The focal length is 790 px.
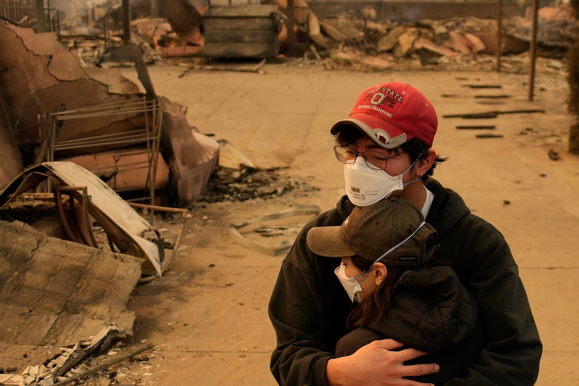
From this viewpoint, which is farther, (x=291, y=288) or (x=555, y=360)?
(x=555, y=360)

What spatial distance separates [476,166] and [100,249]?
5557 millimetres

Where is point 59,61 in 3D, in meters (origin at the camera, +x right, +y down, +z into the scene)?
(-2.09, -1.22, 7.58)

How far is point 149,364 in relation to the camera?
435cm

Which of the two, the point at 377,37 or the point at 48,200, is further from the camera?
the point at 377,37

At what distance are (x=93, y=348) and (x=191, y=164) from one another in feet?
11.0

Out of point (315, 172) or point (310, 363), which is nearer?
point (310, 363)

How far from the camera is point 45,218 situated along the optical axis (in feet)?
19.1

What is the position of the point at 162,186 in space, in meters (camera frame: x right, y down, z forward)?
(-1.13, -0.07, 7.38)

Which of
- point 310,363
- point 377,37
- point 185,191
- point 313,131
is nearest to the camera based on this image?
point 310,363

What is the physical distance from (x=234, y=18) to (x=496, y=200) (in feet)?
41.0

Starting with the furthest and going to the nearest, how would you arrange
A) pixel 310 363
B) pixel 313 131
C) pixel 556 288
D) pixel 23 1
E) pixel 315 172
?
1. pixel 23 1
2. pixel 313 131
3. pixel 315 172
4. pixel 556 288
5. pixel 310 363

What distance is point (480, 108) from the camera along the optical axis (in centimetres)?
1354

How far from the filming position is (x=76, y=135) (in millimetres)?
7421

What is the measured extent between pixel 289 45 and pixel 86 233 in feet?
50.7

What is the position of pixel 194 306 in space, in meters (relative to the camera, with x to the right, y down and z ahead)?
(-0.58, 0.71, 5.15)

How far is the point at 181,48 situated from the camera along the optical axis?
2017cm

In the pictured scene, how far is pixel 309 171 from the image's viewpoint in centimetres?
902

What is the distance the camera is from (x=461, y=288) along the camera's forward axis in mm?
1626

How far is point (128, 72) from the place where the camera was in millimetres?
16709

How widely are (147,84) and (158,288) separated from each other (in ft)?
8.61

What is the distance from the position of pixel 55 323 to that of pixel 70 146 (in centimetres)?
307

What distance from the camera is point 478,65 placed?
19579 millimetres
